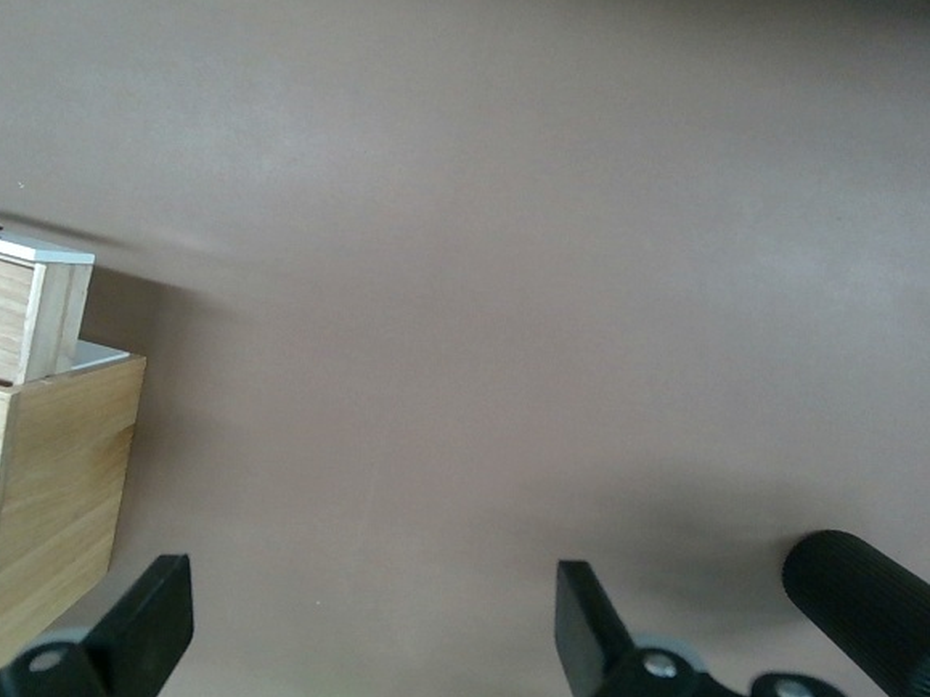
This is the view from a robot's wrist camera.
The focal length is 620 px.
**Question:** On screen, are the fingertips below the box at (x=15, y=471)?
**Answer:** yes

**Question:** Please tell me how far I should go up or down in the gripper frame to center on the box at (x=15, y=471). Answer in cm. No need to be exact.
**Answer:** 8 cm down

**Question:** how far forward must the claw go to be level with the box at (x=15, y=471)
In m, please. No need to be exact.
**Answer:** roughly 0.32 m

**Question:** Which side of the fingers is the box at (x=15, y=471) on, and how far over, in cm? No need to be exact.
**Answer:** 31 cm left

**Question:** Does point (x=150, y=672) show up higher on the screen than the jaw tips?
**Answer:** no

